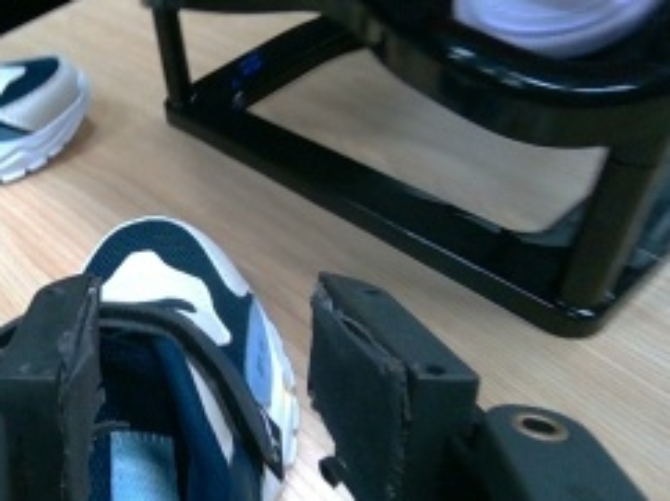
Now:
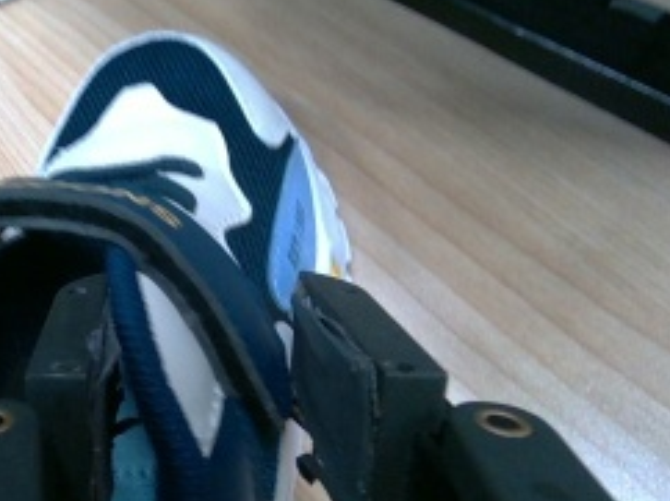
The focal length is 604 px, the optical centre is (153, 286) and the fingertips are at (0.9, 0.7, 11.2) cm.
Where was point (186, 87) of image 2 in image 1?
[177, 253]
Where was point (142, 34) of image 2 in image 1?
[142, 217]
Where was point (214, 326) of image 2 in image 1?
[225, 389]
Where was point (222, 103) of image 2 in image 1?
[204, 266]
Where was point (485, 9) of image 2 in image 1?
[374, 212]
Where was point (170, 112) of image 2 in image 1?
[167, 269]
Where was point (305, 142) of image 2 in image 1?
[258, 298]
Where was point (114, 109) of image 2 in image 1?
[125, 265]
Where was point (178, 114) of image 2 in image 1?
[173, 271]
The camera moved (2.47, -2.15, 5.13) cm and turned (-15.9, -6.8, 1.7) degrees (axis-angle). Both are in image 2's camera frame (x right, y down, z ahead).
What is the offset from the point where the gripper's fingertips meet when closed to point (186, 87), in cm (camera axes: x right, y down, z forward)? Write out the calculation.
In image 1: (177, 253)
Lens distortion: small
With the camera's turn undone = (177, 253) rotated by (15.9, 6.8, -1.7) degrees = (250, 74)
Parallax in x = 250 − 186 = 64 px
Pixels from centre = 250 − 153 = 97 px
Depth = (focal length × move right − pixels from centre × move ahead) / parallax = (604 × 2.47 − 97 × 5.13) / 64 = (1491.88 − 497.61) / 64 = 994.27 / 64 = 15.5 cm
Right of the camera = (x − centre x) × depth / focal length = (186 − 153) × 15.5 / 604 = 0.8 cm
Down from the camera = (y − centre y) × depth / focal length = (87 − 286) × 15.5 / 604 = -5.1 cm
Offset = (right, down, depth) − fingertips = (0.8, -5.1, 15.5) − (0.9, 0.7, 11.2) = (-0.1, -5.8, 4.3) cm
Would the fingertips close on that exact spot? no
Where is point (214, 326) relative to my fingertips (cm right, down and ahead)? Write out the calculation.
In image 1: (225, 389)
Lens distortion: small
With the camera's turn undone = (225, 389) rotated by (15.9, 6.8, -1.7) degrees = (299, 217)
Parallax in y = 217 − 326 = -109 px
Pixels from centre = 217 − 286 = -69 px
Depth = (focal length × move down − pixels from centre × move ahead) / parallax = (604 × (-2.15) − (-69) × 5.13) / (-109) = (-1298.6 − (-353.97)) / (-109) = -944.63 / (-109) = 8.7 cm
Right of the camera = (x − centre x) × depth / focal length = (214 − 153) × 8.7 / 604 = 0.9 cm
Down from the camera = (y − centre y) × depth / focal length = (326 − 286) × 8.7 / 604 = 0.6 cm
Offset = (right, down, depth) − fingertips = (0.9, 0.6, 8.7) − (0.9, 0.7, 11.2) = (0.0, -0.1, -2.5) cm
Would the fingertips close on that exact spot? yes
